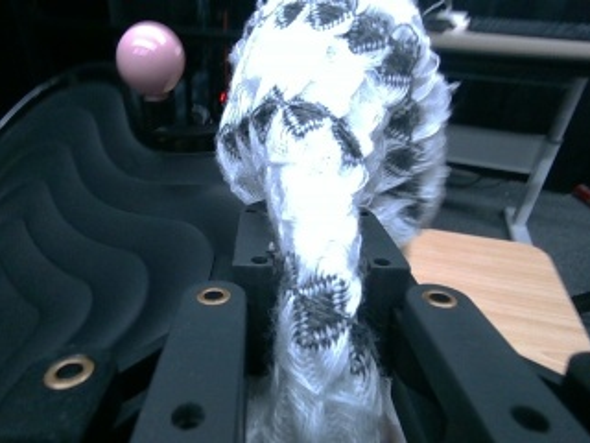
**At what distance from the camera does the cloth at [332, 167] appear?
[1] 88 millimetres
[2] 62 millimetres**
1

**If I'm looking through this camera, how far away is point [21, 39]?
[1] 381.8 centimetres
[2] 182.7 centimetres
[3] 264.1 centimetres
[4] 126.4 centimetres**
4

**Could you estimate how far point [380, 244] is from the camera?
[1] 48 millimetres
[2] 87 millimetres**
2

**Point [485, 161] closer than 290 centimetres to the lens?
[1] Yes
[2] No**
1

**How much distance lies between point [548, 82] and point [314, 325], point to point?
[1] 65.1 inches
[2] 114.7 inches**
1

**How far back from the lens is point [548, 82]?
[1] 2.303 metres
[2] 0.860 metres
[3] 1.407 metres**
3

